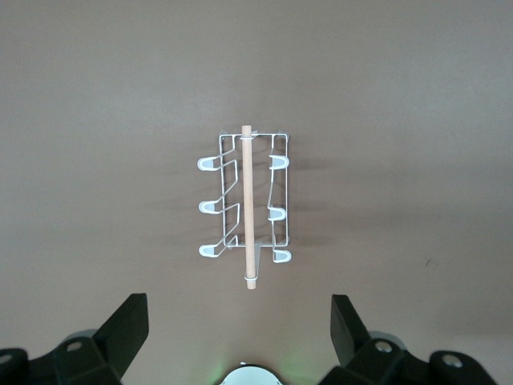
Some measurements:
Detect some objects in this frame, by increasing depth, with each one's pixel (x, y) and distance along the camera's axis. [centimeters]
1. wooden dowel: [247, 147], 44.0 cm
2. white wire rack: [277, 216], 47.6 cm

